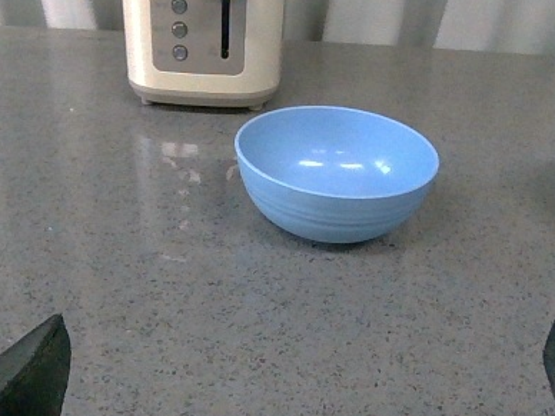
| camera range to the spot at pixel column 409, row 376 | 29.0 centimetres |
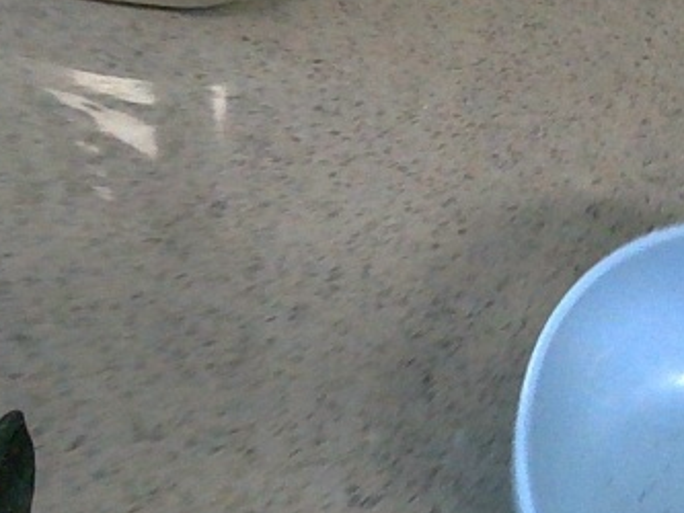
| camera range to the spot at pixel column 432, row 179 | 28.7 centimetres |
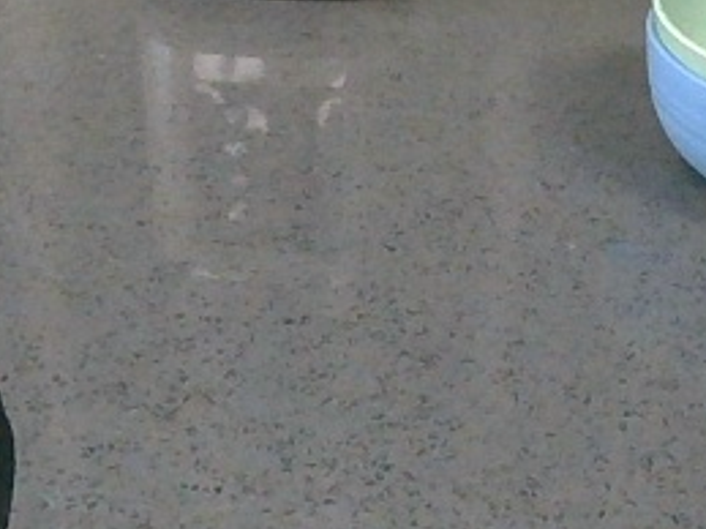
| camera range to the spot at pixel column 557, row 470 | 29.8 centimetres |
